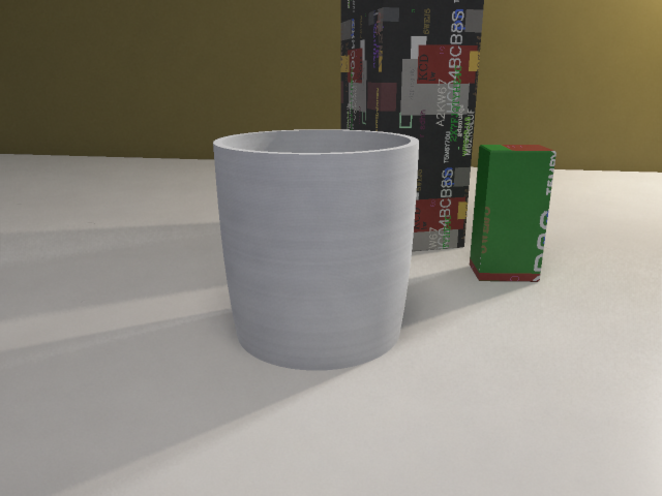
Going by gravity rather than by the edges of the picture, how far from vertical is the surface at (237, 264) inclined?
about 3°
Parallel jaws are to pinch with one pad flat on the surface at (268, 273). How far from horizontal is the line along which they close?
about 2°
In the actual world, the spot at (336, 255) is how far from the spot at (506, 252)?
about 0.150 m
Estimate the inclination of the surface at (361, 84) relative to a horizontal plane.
about 90°
